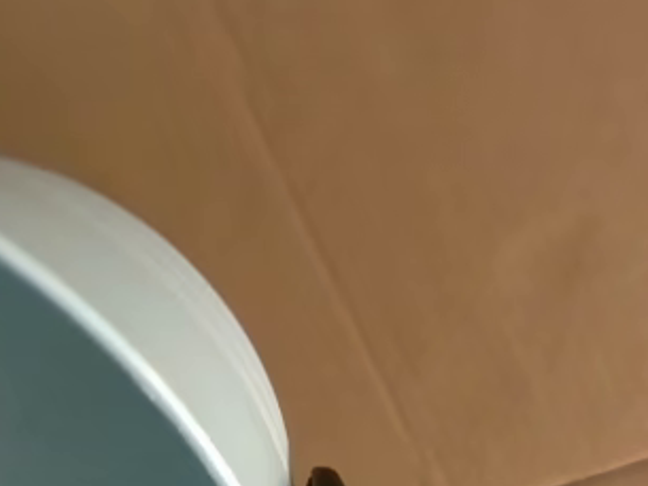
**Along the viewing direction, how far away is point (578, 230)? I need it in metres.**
approx. 0.268 m

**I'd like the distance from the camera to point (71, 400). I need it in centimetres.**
approx. 11.8 cm

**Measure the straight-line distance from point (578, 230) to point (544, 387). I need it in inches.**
approx. 2.5 in

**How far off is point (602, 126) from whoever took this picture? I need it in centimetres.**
approx. 26.4 cm

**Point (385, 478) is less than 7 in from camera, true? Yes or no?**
no

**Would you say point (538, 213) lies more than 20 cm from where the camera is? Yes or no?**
yes

